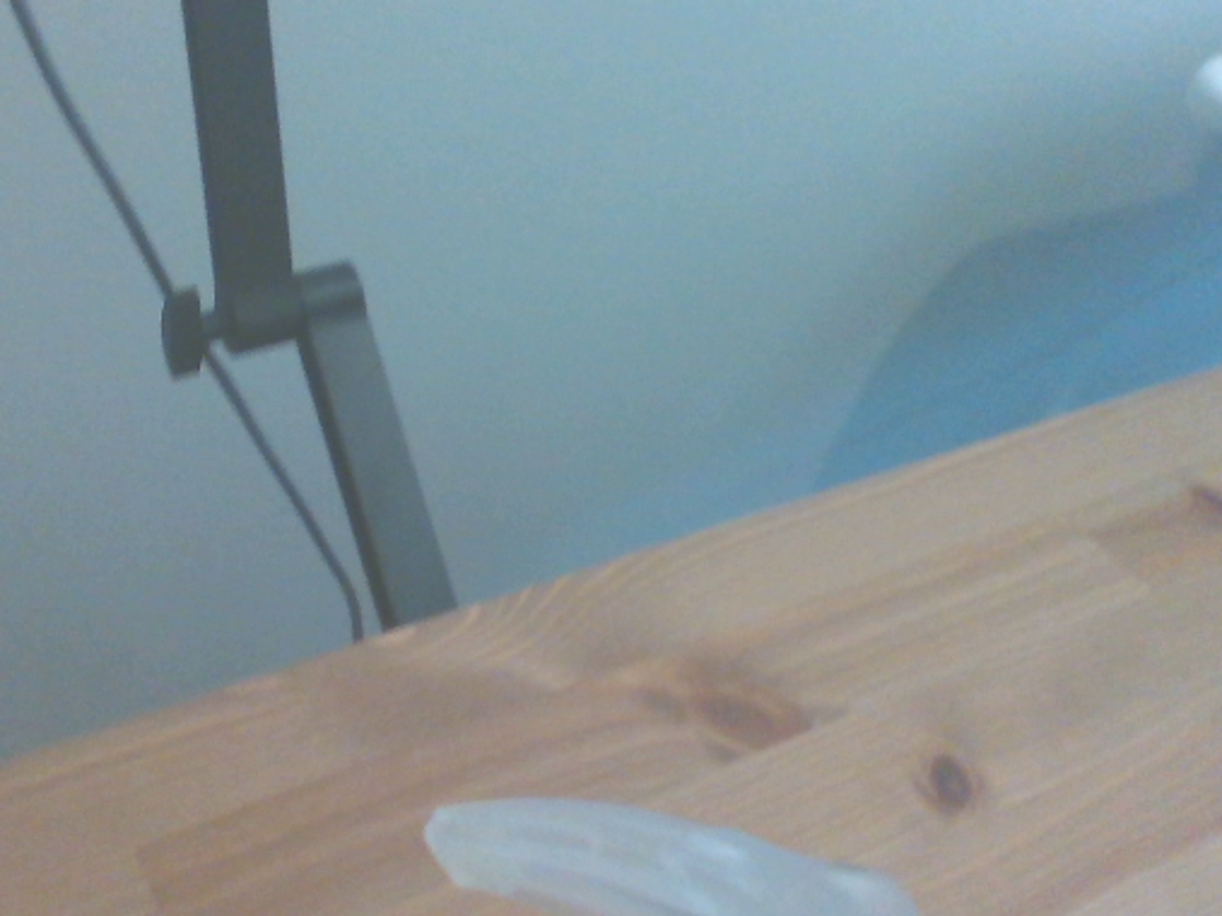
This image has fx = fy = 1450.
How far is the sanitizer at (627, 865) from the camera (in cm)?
38.7
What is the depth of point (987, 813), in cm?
41.6
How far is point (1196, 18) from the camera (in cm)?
91.3
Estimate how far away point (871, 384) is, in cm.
100.8
